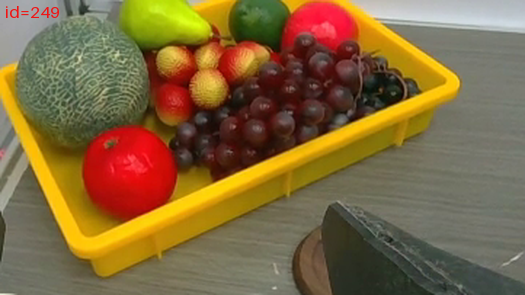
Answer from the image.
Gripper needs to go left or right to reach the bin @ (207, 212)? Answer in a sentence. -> That's right.
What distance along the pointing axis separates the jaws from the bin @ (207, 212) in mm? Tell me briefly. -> Still 169 mm.
